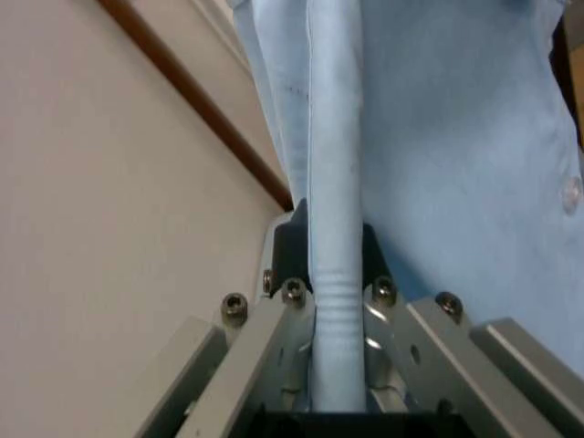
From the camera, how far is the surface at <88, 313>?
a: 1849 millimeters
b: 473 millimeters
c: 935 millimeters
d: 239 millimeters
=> b
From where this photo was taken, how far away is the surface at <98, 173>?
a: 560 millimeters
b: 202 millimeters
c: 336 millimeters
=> a
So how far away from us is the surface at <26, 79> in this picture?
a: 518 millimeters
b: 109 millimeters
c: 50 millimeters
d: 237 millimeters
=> a
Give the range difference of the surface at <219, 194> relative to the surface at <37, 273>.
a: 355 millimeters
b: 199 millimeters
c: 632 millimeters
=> a
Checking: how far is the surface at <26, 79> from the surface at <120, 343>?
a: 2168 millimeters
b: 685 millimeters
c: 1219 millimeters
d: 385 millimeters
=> d
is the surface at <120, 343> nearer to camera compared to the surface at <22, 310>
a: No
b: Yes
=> a
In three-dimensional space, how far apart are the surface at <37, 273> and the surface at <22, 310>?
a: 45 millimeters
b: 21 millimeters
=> a
